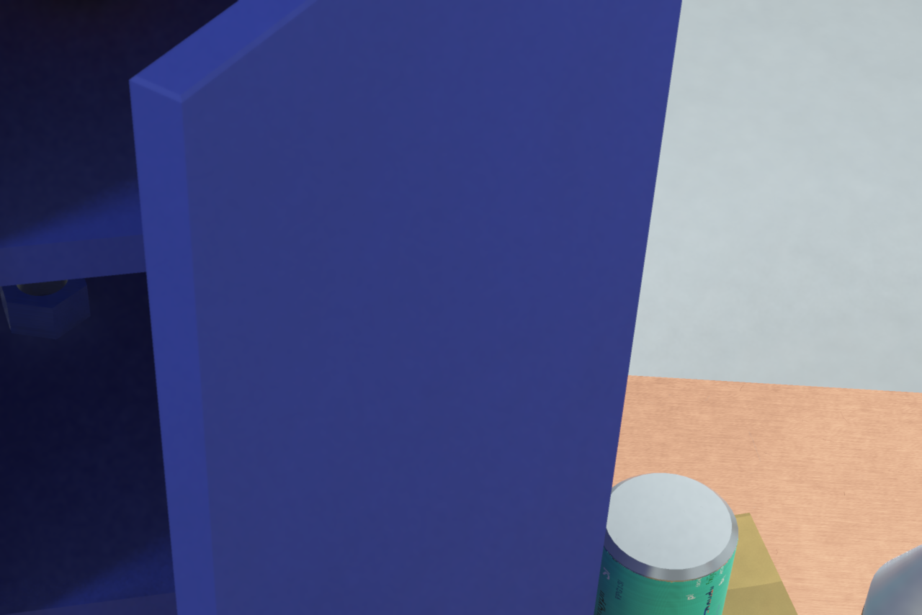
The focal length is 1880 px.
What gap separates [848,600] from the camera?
3.536 feet

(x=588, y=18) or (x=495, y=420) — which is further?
(x=495, y=420)

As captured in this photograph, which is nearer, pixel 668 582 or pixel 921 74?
pixel 668 582

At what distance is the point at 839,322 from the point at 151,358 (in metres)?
1.53

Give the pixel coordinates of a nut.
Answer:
[45,308]

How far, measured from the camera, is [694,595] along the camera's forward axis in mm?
955

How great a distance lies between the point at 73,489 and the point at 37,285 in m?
0.13

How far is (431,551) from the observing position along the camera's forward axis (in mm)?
625

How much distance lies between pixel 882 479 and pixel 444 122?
0.71m

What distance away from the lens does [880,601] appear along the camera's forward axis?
91.1 cm

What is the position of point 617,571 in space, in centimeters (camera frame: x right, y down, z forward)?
(8.0, 13.5, 95.7)

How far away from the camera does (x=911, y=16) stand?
2.82 m

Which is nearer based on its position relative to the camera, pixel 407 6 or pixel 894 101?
pixel 407 6

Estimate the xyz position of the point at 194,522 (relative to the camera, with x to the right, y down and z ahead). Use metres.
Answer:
(-0.068, 0.055, 0.481)

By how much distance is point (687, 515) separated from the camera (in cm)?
97.2

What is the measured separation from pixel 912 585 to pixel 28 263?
463mm

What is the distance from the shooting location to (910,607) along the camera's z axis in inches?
35.30

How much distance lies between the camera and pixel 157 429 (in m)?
0.86
